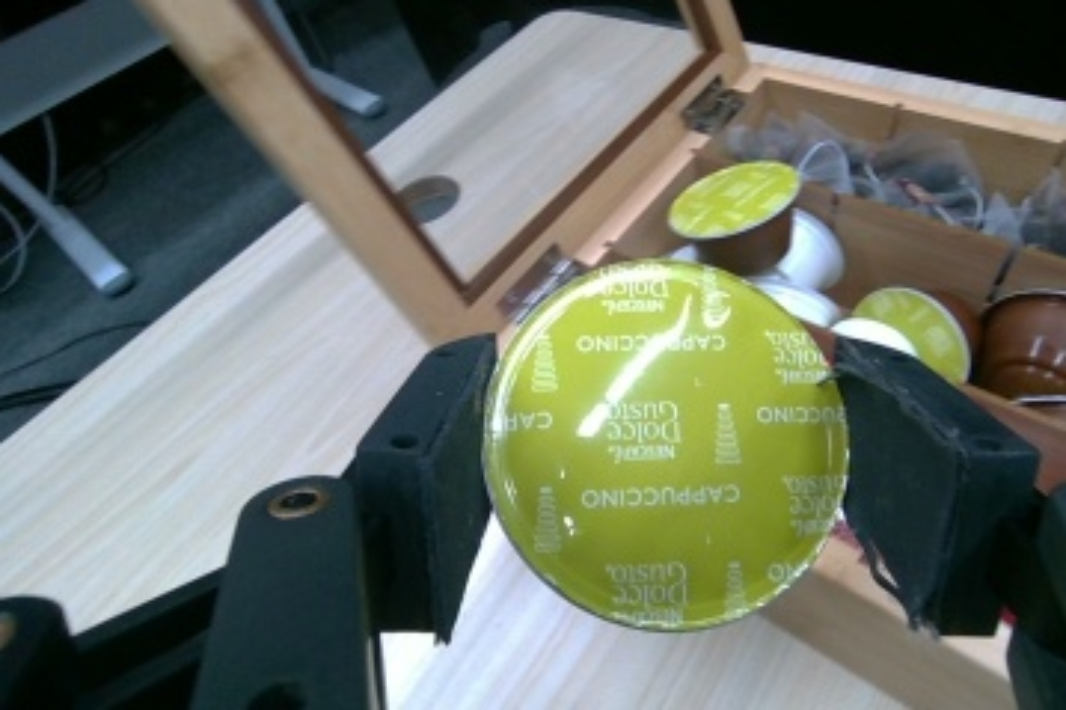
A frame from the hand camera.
From the image, the width of the green-lidded capsule is estimated at 4.8 cm.
Measured from the camera, the green-lidded capsule is 8.2 cm away.
